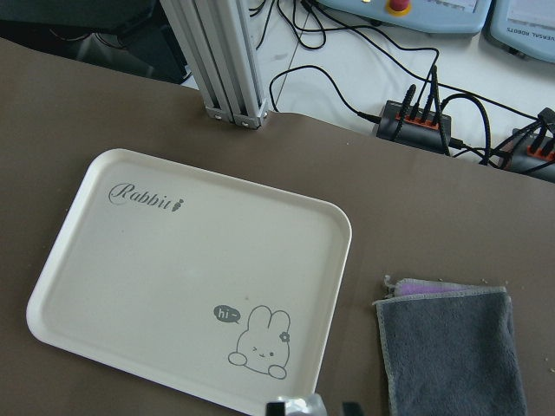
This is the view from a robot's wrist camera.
Prompt: What distance separates the point at (217, 281) from the camera (millimetres)?
Response: Somewhere near 425 millimeters.

Prompt: What's the camera's distance to the point at (289, 360) (millimetres)?
Response: The camera is 396 millimeters from the point at (289, 360).

Prompt: Can you tell how far the point at (30, 69) is from the camera (millimetres)?
Response: The depth is 522 millimeters.

Prompt: Depth estimate for the point at (207, 97), please. Use millimetres.
Response: Its depth is about 441 millimeters.

Prompt: Camera-to-point at (468, 175) range (millimetres)?
Response: 440 millimeters or so.

Prompt: Along the viewing direction, how far away is the point at (362, 39) (millimetres)?
Response: The point at (362, 39) sits about 622 millimeters away.

Prompt: In this picture, how far from the camera is the point at (450, 64) (millimetres)?
Response: Close to 594 millimeters.

